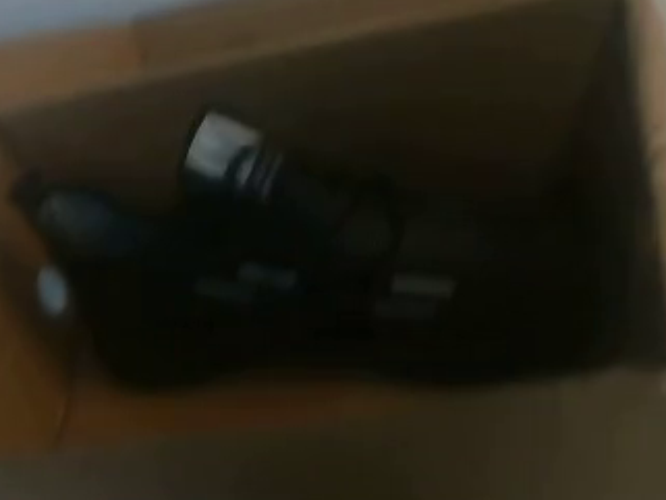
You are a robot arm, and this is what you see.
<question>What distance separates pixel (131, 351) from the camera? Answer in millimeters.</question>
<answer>~580 mm</answer>
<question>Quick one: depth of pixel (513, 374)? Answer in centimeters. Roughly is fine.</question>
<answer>~53 cm</answer>
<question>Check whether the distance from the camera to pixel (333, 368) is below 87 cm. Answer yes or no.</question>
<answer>yes</answer>
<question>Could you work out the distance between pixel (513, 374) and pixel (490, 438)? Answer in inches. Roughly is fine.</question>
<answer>~6 in</answer>
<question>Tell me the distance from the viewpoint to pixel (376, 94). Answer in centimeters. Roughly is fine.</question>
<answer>~56 cm</answer>
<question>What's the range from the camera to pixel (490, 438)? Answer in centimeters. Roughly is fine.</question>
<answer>~39 cm</answer>
